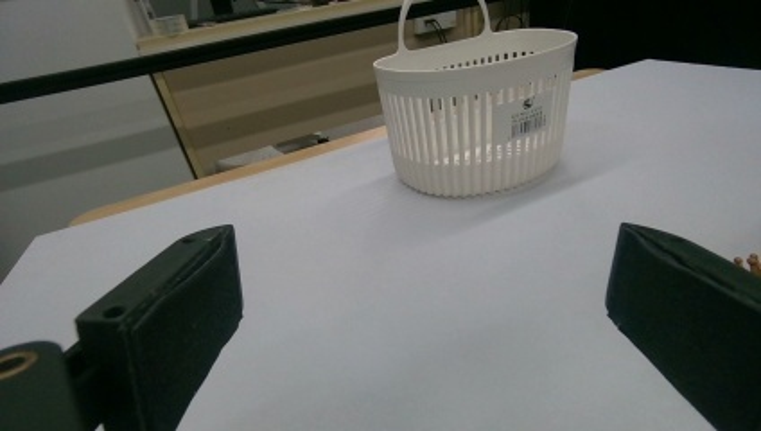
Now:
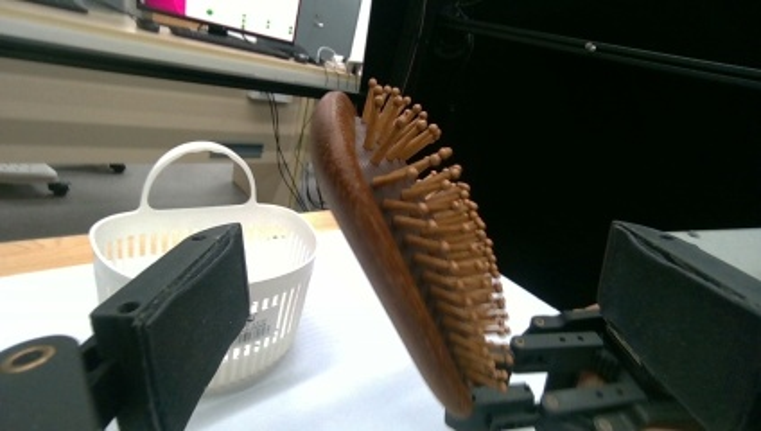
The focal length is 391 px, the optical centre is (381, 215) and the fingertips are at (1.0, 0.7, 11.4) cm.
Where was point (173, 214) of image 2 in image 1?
[424, 52]
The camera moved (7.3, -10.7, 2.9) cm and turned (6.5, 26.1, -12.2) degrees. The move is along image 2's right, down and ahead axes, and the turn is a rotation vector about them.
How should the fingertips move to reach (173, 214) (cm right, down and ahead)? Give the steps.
Same point in image 1: (424, 52)
Lens distortion: small
Without the rotation = (424, 52) rotated by (-6.5, -26.1, 12.2) degrees = (273, 91)
Disparity in y = 91 − 214 = -123 px
Pixels from centre = 91 − 215 = -124 px
Depth = (focal length × move down − pixels from centre × move ahead) ÷ disparity = (391 × (-10.7) − (-124) × 2.9) ÷ (-123) = (-4183.7 − (-359.6)) ÷ (-123) = -3824.1 ÷ (-123) = 31.1 cm
Right of the camera ≈ -16.7 cm
Down from the camera ≈ -0.1 cm
Offset = (right, down, depth) − fingertips = (-16.7, -0.1, 31.1) − (1.0, 0.7, 11.4) = (-17.7, -0.8, 19.7) cm
Between the fingers? no
